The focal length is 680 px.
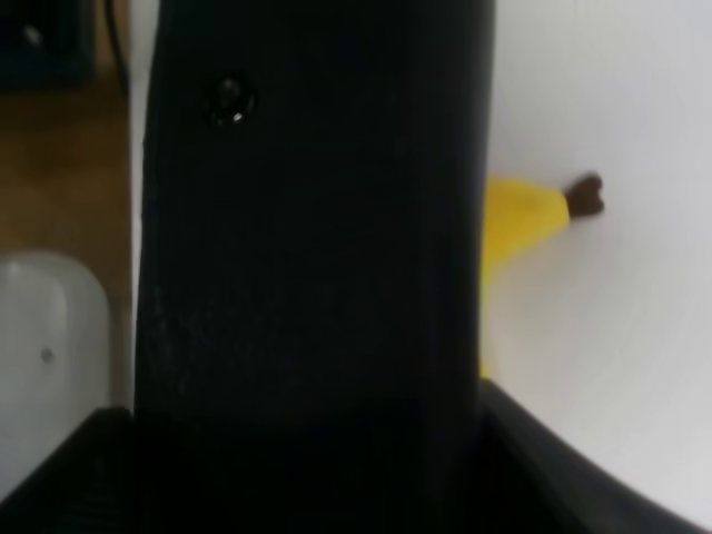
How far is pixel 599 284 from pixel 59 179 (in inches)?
11.95

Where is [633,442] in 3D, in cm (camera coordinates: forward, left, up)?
(33.0, -13.0, -7.7)

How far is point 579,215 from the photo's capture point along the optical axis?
36.4cm

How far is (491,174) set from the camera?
1.225 ft

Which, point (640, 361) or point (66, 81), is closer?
point (640, 361)

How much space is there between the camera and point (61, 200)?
1.280ft

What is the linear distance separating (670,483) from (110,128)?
353 millimetres

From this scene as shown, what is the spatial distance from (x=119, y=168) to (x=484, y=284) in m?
0.22

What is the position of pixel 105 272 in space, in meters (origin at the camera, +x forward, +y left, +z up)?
(0.378, 0.142, 0.005)

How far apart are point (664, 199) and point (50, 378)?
13.25 inches

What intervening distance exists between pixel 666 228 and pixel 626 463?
12.3 centimetres

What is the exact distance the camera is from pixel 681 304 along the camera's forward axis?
34.7 centimetres

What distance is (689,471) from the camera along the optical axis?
323 millimetres

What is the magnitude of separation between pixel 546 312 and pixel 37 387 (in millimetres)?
268

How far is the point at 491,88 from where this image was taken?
1.215ft

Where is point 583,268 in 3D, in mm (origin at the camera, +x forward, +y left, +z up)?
(356, -115, 7)

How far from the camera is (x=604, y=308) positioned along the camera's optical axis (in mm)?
349

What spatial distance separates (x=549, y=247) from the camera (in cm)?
36.1

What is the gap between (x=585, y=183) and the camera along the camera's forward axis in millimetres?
368
